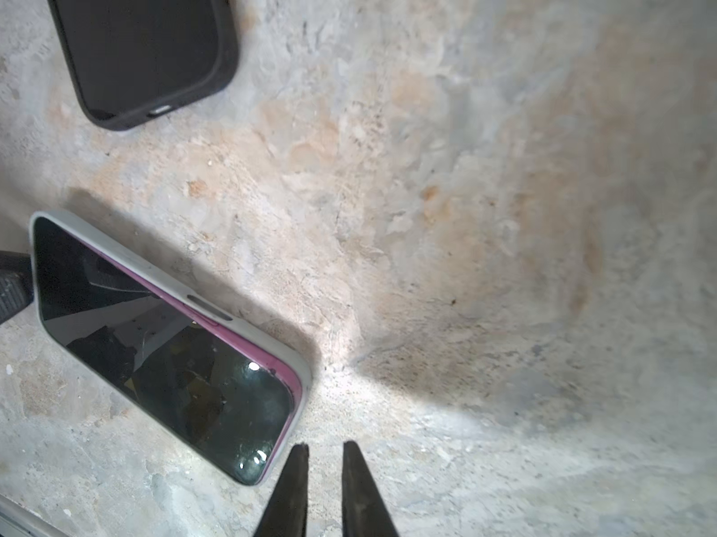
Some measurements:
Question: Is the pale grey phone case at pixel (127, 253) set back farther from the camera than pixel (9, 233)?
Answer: No

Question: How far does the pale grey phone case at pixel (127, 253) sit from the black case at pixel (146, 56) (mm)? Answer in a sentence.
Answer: The real-world distance between the black case at pixel (146, 56) and the pale grey phone case at pixel (127, 253) is approximately 72 mm.

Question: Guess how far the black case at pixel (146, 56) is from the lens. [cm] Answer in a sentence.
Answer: Along the camera's viewing axis, the black case at pixel (146, 56) is 10.6 cm out.

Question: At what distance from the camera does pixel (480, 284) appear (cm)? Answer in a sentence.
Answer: The range from the camera to pixel (480, 284) is 10.6 cm.

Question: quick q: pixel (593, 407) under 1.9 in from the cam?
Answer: No

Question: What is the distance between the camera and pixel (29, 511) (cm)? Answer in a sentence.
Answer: The z-distance from the camera to pixel (29, 511) is 20.2 cm.

